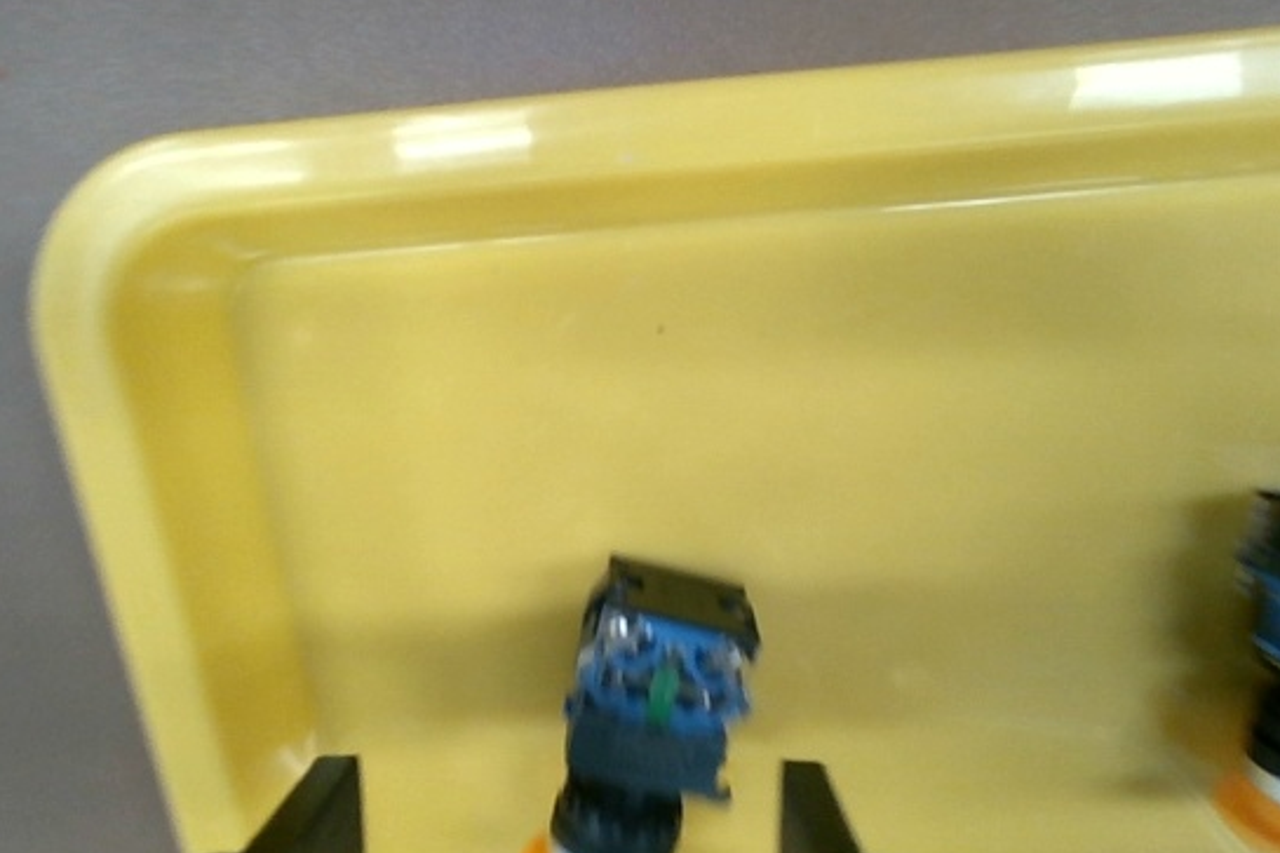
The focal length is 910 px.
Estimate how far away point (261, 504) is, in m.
0.209
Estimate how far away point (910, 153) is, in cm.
16.8
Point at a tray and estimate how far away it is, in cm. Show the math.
Location: (942, 356)
Opposite edges: (88, 527), (1242, 523)
Size in the image = √((1242 - 88)² + (527 - 523)²) = 1154 px
Physical size ≈ 25.1 cm
Distance from the camera = focal length · physical size / size in the image = 910 · 25.1 / 1154 = 19.8 cm
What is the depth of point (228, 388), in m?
0.200
